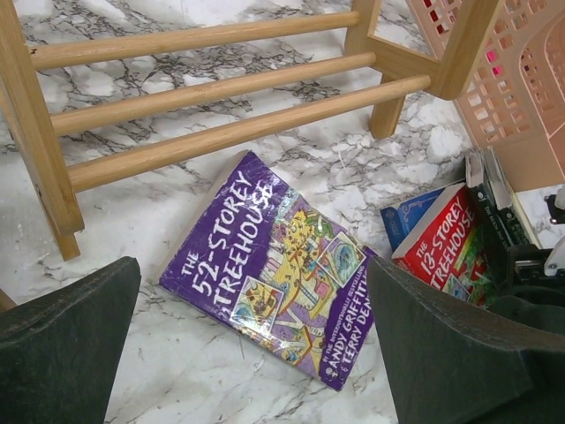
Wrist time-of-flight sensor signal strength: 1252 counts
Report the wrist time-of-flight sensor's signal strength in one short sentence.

The signal strength reads 1252 counts.

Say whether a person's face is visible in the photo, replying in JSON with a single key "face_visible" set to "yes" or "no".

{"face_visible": "no"}

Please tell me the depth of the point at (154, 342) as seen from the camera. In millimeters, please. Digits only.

292

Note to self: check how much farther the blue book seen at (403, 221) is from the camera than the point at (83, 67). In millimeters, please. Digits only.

121

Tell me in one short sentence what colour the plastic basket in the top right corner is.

The plastic basket is a pale pinkish-orange.

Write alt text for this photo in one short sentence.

Children's books lie on a marble-patterned floor beside a wooden rack and a plastic basket, seen from a robot gripper.

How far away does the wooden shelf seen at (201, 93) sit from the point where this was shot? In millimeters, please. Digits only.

297

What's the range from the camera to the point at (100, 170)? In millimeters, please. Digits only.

204

